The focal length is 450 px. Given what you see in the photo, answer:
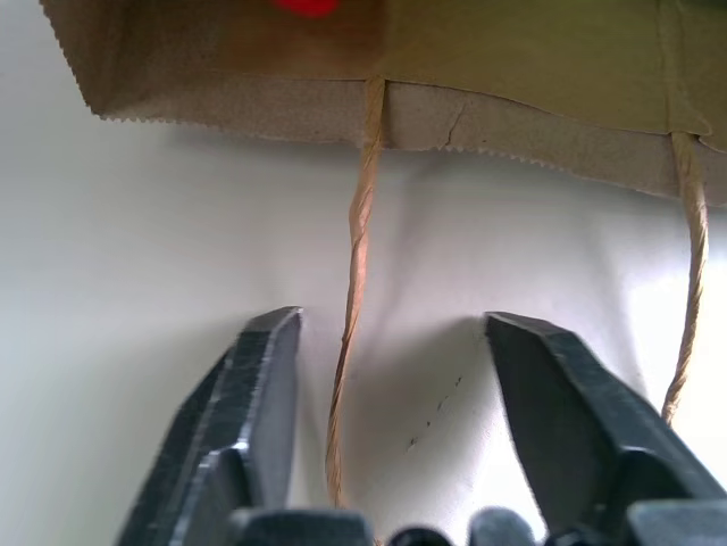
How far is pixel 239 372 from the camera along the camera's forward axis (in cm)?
7.0

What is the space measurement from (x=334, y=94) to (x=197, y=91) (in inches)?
1.35

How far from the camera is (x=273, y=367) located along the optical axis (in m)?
0.074

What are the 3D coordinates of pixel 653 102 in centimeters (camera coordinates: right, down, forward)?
(7.8, -4.5, 11.6)

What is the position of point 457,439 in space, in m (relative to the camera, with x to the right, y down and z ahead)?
(0.023, 0.038, 0.103)

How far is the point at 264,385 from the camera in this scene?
69 mm

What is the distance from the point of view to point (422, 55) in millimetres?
112

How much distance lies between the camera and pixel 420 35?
0.114 meters

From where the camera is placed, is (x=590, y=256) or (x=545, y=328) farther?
(x=590, y=256)

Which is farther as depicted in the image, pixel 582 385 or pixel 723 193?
pixel 723 193

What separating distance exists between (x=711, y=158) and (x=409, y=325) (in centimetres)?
8.8

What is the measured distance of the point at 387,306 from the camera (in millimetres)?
110

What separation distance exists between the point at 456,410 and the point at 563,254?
51 millimetres

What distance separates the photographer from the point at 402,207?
4.62 inches

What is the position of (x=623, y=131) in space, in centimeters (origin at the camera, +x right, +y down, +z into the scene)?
(6.8, -3.6, 11.3)

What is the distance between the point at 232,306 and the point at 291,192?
33 millimetres

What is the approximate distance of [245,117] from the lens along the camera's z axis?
10.9 centimetres

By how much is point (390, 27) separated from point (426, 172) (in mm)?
38

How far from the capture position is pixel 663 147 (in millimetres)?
114

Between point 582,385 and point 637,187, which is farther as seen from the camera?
point 637,187

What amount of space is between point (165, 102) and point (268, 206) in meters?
0.035
